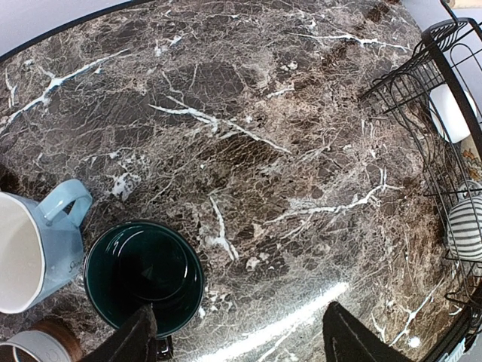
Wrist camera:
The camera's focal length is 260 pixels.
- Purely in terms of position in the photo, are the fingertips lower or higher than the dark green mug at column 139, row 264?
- Lower
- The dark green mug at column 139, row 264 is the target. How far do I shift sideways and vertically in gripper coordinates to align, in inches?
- Left by 3.8 inches; down by 3.3 inches
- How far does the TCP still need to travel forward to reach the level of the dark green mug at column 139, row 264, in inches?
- 4.7 inches
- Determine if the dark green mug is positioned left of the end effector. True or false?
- True
